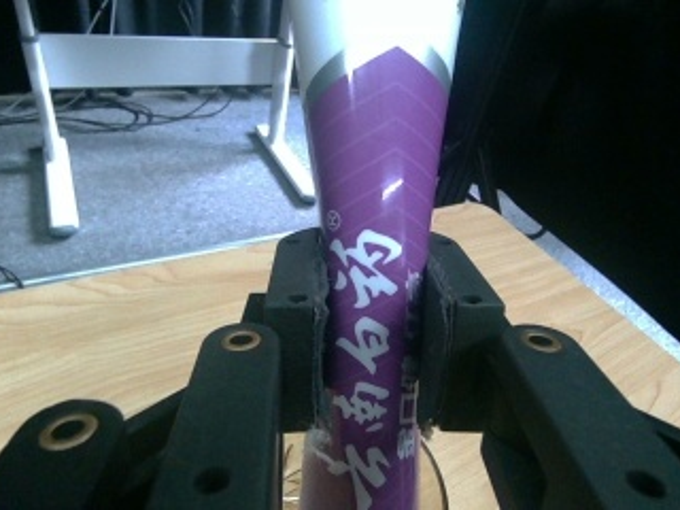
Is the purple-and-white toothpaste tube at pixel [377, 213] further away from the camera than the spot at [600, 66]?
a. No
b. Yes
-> a.
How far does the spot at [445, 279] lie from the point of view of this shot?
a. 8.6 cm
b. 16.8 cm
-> a.
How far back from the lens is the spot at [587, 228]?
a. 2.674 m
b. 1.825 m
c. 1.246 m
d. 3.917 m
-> c.
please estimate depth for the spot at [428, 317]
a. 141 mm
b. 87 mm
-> b.
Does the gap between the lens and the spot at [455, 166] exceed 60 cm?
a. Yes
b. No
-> a.
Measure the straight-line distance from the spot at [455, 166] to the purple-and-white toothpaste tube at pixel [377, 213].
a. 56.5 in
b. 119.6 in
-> a.
